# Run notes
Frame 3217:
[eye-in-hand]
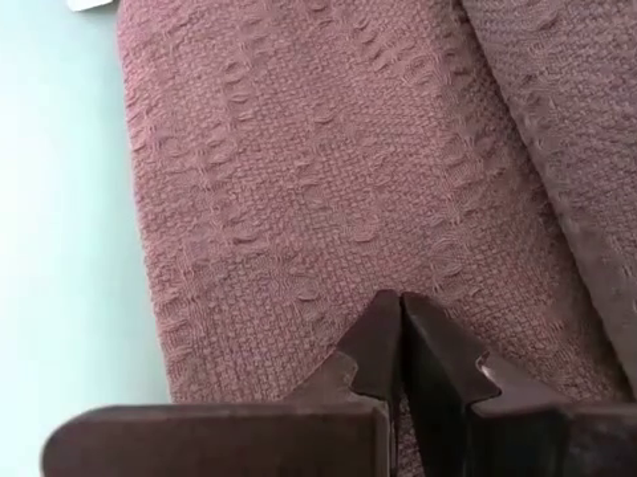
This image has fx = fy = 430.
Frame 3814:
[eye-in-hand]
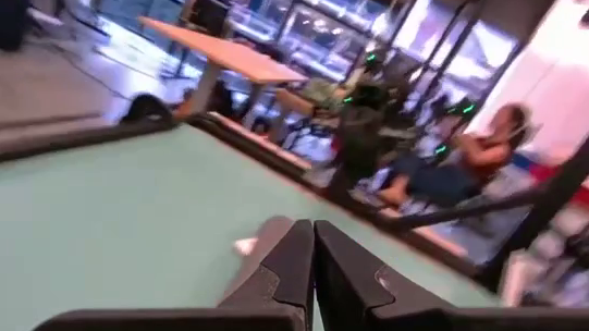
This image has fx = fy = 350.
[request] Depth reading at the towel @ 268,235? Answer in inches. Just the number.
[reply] 16.9
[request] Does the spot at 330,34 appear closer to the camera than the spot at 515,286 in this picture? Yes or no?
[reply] No.
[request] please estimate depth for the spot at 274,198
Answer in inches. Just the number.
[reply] 25.2
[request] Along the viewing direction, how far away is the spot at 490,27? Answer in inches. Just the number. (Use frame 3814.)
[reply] 128.6
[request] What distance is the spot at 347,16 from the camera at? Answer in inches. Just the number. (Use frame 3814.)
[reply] 131.8
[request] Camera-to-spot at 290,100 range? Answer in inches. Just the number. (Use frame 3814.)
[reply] 82.5
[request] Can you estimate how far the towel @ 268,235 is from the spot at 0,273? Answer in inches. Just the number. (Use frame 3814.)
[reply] 10.2
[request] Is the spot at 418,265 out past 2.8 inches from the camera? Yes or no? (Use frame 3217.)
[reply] Yes.
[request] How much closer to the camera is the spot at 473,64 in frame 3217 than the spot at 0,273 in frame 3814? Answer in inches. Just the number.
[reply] 6.1
